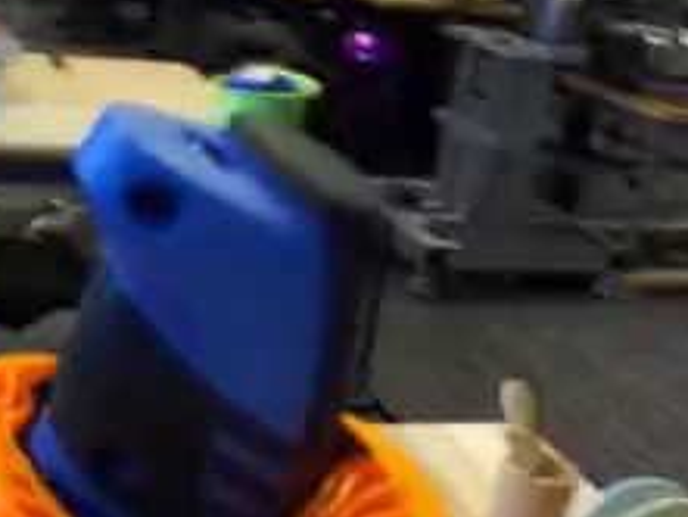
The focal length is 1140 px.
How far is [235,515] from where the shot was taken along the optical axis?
16.7 centimetres

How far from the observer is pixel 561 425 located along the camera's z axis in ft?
10.829

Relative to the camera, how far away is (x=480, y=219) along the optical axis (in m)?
4.471

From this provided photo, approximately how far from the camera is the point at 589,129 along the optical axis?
513.7 cm

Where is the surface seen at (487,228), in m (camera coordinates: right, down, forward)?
(0.525, -0.109, 4.454)

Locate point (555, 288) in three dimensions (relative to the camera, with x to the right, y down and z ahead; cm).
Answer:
(77.4, 11.5, 443.7)

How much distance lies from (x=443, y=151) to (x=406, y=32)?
2.360 ft

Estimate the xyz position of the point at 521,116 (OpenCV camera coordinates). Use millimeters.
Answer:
(635, -519, 4386)

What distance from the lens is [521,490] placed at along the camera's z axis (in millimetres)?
886

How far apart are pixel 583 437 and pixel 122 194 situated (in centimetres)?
321.9

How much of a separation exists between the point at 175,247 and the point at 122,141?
0.016m

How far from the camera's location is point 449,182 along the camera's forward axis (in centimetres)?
451.7

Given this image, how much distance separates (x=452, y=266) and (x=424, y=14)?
116.6 centimetres

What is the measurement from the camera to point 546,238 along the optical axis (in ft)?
14.883

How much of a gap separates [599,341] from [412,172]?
1.474 metres

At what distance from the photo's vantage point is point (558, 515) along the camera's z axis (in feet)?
2.926

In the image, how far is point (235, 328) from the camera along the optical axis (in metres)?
0.160

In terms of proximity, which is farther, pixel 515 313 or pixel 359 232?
pixel 515 313

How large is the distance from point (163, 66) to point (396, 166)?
237.6 centimetres

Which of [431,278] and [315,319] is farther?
[431,278]
